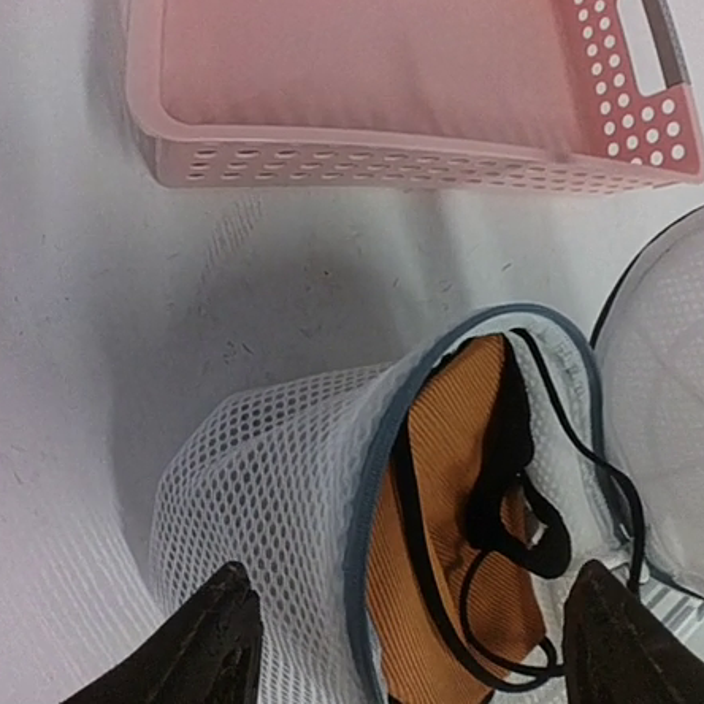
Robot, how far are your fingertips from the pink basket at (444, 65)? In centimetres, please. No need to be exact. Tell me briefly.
The pink basket is 28 cm away.
